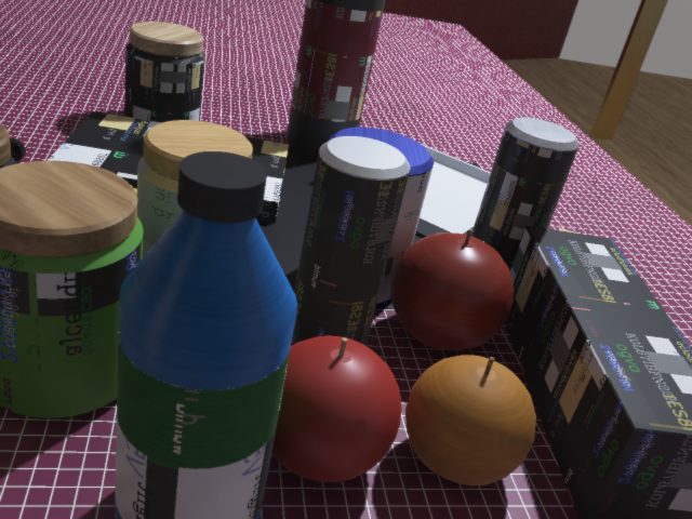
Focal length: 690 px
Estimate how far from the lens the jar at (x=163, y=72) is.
Approx. 656 mm
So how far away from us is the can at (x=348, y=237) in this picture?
Approx. 392 mm
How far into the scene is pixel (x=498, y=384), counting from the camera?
Approx. 351 mm
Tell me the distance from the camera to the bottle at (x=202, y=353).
Approx. 239 mm
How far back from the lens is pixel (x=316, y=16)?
Approx. 660 mm
